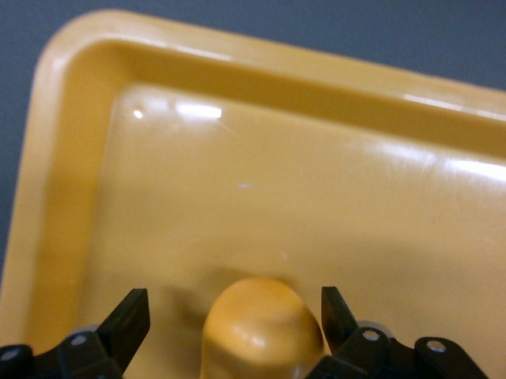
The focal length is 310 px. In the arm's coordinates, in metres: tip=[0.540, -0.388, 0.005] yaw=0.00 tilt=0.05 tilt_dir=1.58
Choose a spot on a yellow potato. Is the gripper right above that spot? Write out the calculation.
Yellow potato: at (261, 328)
Going straight down, the gripper lands at: (236, 308)
Error right in the image ≈ 0.013 m
Error up in the image ≈ 0.005 m (as if seen from straight overhead; perspective puts the point's pixel below the landing spot)
Image right, in the arm's axes = (cos(yaw), sin(yaw)) = (cos(0.00), sin(0.00)) = (1.000, 0.000)
Image up, in the arm's axes = (-sin(yaw), cos(yaw)) = (0.000, 1.000)
Move = error right × image right + error up × image up = 0.013 × (1.000, 0.000) + 0.005 × (0.000, 1.000) = (0.013, 0.005) m
New position = tip + move = (0.540, -0.388) + (0.013, 0.005) = (0.553, -0.383) m
Length of the move = √(0.013² + 0.005²) = 0.014 m
Lined up (within 0.02 m)? 0.014 < 0.02, so yes
